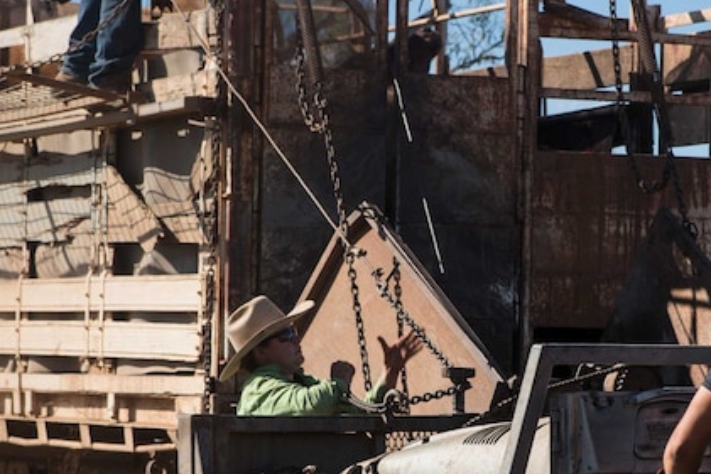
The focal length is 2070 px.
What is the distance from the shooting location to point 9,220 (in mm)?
10894

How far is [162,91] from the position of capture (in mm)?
9502

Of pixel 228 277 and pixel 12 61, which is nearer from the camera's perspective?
pixel 228 277

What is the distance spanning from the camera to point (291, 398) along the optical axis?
818 centimetres

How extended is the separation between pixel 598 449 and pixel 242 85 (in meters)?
3.52

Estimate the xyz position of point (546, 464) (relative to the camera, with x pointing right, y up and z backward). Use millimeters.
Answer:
(562, -671, -6062)

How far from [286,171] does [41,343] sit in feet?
5.76

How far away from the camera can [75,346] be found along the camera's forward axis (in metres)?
9.90

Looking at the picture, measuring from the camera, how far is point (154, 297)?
30.8 ft

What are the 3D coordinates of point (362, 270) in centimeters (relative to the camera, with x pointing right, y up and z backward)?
(3, -14, -880)

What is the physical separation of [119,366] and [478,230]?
5.88ft

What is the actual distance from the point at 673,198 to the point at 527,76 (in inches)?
37.2

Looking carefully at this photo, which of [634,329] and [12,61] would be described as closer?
[634,329]

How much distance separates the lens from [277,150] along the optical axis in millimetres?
9005

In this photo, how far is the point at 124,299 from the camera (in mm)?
9591

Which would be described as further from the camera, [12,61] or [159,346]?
[12,61]

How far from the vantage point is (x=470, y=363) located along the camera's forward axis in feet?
27.1

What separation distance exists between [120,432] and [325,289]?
1.40 m

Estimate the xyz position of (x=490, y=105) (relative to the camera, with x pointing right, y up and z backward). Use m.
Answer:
(0.63, 0.62, -9.70)

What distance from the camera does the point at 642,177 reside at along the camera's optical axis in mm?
9934

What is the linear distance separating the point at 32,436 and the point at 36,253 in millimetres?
936
